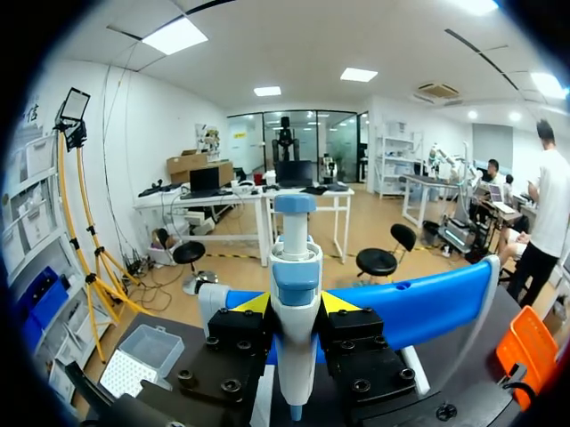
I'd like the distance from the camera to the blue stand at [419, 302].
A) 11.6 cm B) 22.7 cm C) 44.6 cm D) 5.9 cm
A
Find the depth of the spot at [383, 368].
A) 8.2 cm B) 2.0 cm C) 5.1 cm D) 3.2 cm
C
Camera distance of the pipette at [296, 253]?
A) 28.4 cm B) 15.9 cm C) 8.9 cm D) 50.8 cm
C
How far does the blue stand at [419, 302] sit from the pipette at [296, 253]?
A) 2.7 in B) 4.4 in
B
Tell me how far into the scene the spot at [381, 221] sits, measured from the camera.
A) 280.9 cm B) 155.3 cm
A
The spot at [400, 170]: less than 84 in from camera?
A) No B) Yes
A
